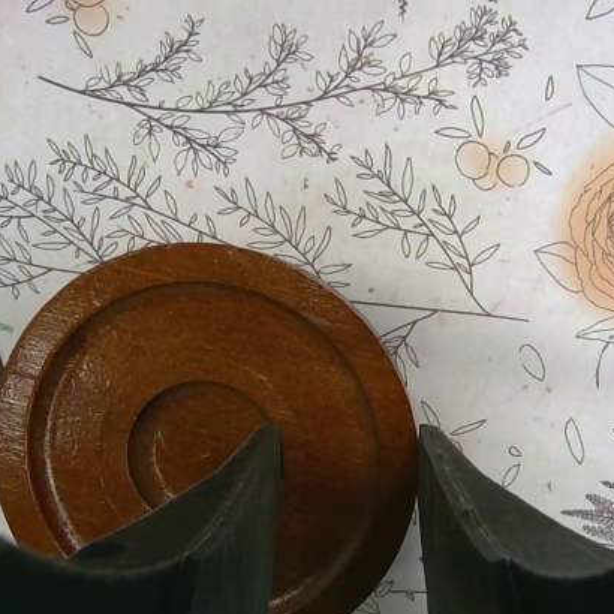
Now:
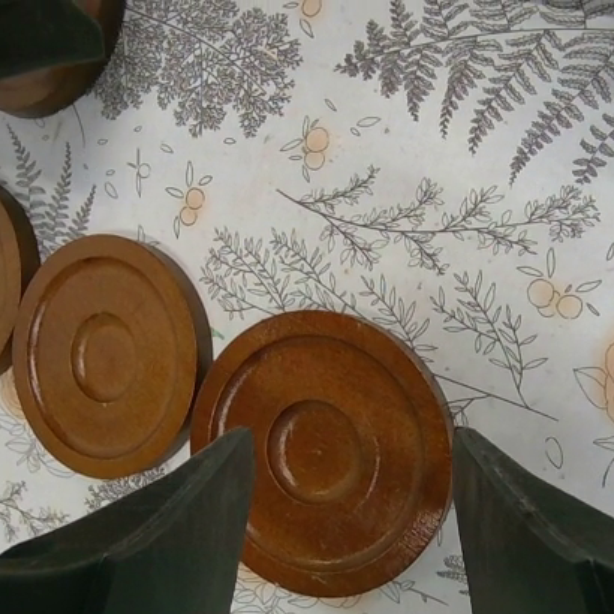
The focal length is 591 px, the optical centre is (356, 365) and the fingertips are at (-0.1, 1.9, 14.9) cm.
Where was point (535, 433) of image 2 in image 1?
[505, 344]
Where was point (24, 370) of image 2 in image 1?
out of view
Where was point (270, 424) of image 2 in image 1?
[125, 437]
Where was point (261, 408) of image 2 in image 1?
[104, 416]
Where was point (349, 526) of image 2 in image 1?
[288, 544]
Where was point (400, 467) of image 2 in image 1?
[341, 442]
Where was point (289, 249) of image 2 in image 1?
[87, 168]
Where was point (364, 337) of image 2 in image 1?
[243, 270]
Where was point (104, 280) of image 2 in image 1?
out of view
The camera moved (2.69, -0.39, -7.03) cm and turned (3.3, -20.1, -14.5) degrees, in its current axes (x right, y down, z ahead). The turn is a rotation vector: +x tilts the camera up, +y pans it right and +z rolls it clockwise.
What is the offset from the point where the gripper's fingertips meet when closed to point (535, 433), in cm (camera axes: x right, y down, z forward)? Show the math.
Same point in image 1: (505, 344)
Lens distortion: small
Corrected for the turn = (505, 344) rotated by (-3.3, 20.1, 14.5) degrees = (752, 451)
Parallax in x = 752 - 535 = 217 px
Pixels from centre = 752 - 356 = 396 px
Depth = (focal length * move right - pixels from centre * move ahead) / parallax = (591 * 2.69 - 396 * (-7.03)) / 217 = (1589.79 - (-2783.88)) / 217 = 4373.67 / 217 = 20.2 cm
Right of the camera = (x - centre x) * depth / focal length = (535 - 356) * 20.2 / 591 = 6.1 cm
Down from the camera = (y - centre y) * depth / focal length = (433 - 365) * 20.2 / 591 = 2.3 cm
From the fingertips = (right, down, depth) - fingertips = (6.1, 2.3, 20.2) - (-0.1, 1.9, 14.9) = (6.2, 0.4, 5.3) cm
Is that point where the fingertips would close? no
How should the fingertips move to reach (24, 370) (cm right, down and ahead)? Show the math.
Same point in image 1: out of view, so can't triangulate
Estimated depth ~ 27.9 cm
Right of the camera ~ -15.9 cm
Down from the camera ~ 0.2 cm
From the fingertips = (right, down, depth) - fingertips = (-15.9, 0.2, 27.9) - (-0.1, 1.9, 14.9) = (-15.8, -1.7, 13.0) cm
Is that point where the fingertips would close? no
